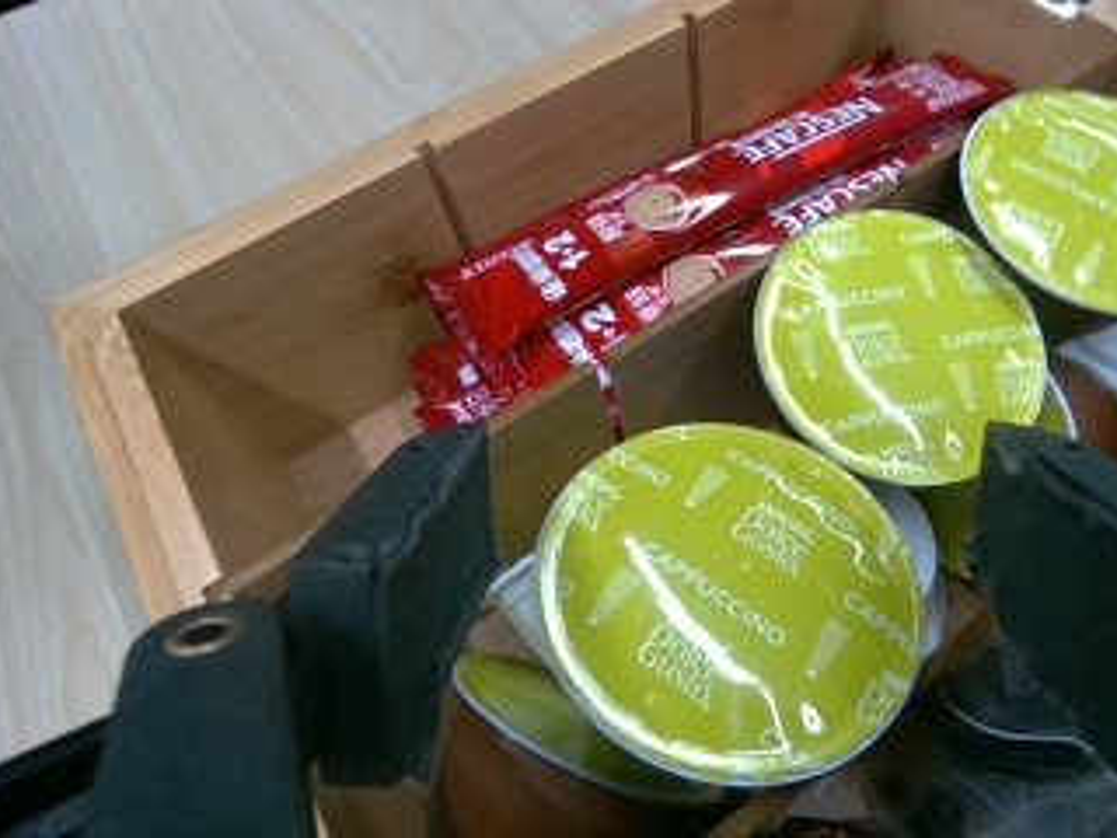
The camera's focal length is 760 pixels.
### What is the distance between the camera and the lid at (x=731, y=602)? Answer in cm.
8.7 centimeters

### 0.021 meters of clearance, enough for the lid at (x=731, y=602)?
no

